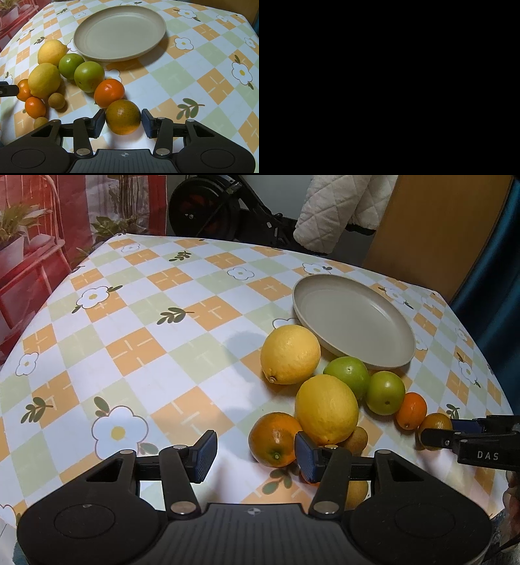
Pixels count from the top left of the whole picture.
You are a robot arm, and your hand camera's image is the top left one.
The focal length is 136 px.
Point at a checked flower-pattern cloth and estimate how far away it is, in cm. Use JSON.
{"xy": [211, 66], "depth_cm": 21.1}
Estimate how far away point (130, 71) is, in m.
0.228
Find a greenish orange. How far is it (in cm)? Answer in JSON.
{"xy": [123, 117], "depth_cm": 12.9}
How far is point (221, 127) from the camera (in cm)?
15.1
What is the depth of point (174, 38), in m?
0.260
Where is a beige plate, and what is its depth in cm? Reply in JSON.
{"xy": [153, 13], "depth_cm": 28.3}
